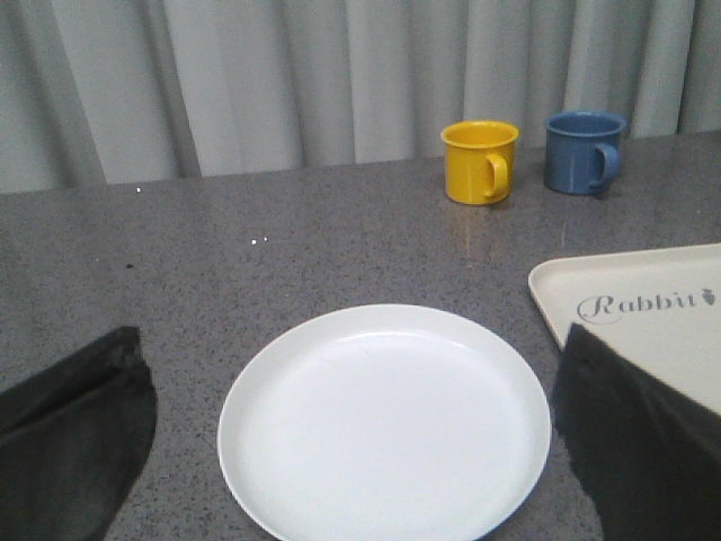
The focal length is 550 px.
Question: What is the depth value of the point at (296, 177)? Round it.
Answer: about 0.68 m

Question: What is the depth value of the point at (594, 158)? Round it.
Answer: about 0.54 m

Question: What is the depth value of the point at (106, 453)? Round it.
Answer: about 0.08 m

